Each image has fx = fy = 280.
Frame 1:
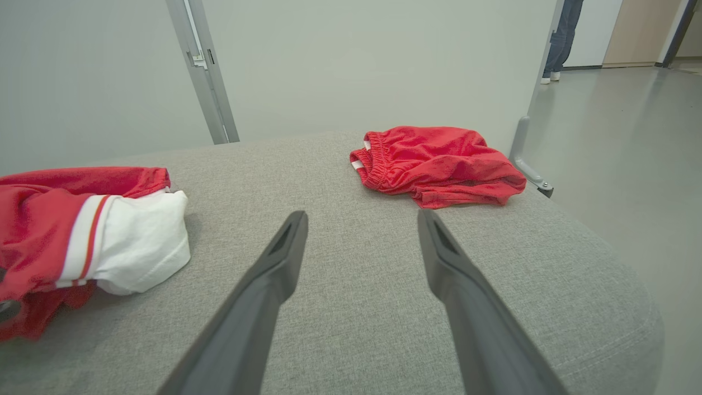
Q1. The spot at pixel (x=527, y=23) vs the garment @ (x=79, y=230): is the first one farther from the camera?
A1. yes

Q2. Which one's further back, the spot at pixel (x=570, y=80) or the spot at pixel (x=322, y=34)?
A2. spot at pixel (x=570, y=80)

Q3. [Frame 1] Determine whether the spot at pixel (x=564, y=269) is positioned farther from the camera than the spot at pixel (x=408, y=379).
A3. yes

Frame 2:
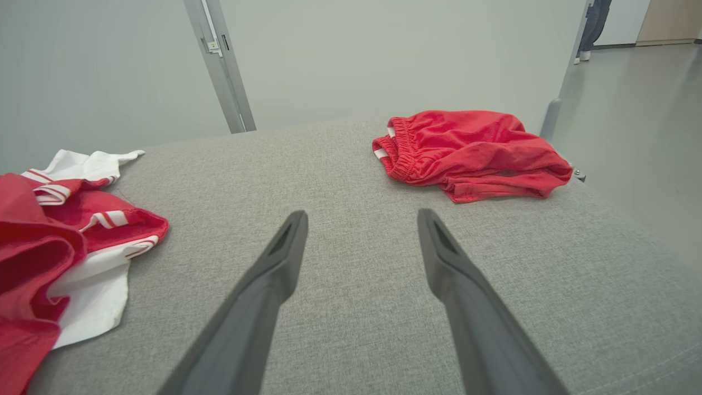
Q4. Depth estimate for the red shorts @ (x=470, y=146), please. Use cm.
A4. 27.2

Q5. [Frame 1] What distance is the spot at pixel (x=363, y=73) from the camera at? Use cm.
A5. 74.9

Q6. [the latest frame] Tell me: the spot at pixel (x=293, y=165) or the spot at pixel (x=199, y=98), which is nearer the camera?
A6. spot at pixel (x=293, y=165)

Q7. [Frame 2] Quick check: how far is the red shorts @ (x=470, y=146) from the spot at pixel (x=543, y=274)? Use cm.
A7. 13.1

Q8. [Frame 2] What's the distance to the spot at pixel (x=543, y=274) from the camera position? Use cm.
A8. 21.0

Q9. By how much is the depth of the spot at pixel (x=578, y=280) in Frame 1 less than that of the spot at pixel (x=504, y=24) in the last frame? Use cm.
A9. 48.5

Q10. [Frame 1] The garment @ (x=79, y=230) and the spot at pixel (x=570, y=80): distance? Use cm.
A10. 402.1

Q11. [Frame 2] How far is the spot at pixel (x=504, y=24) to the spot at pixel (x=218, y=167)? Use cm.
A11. 81.2

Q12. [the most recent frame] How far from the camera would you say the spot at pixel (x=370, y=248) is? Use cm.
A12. 23.6

